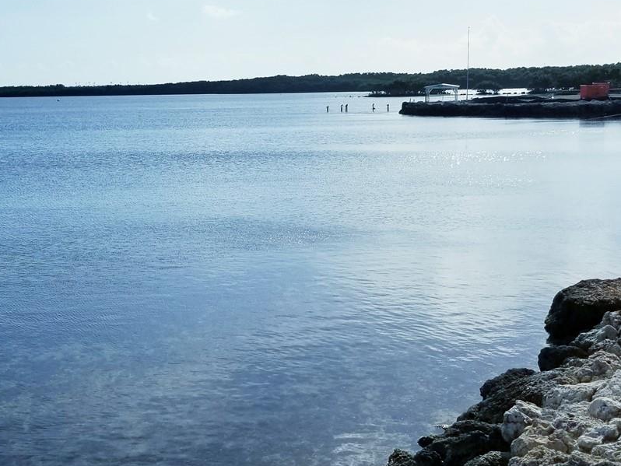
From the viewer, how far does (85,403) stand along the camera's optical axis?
466 inches

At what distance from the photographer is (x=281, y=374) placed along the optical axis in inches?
507

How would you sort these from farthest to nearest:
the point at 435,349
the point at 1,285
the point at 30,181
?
the point at 30,181
the point at 1,285
the point at 435,349

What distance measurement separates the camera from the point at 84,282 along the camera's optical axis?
19.2m

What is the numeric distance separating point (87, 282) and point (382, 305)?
6248mm

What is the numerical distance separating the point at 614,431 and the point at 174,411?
17.8ft

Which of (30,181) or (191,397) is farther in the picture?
(30,181)

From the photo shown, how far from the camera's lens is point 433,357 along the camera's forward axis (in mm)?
13619

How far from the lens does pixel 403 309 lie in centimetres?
1639

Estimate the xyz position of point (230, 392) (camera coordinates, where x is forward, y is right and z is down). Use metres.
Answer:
(12.21, -1.02, 2.03)

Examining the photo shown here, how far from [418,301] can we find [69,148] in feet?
183

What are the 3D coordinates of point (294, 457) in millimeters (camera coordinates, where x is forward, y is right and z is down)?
(10184, -174, 2380)

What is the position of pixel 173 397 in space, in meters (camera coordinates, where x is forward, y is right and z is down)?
(12.02, -1.72, 2.07)

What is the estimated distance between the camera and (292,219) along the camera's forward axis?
2874 centimetres

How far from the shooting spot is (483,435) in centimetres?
917

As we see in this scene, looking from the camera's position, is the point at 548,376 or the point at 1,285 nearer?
the point at 548,376

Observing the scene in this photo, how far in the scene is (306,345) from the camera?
14174 millimetres

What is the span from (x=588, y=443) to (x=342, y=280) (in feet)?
36.9

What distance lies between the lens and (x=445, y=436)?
9.49 metres

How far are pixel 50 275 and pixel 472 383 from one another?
1050cm

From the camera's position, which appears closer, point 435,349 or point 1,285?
point 435,349

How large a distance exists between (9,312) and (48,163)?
38521mm

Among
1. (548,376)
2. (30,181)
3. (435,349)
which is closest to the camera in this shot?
(548,376)
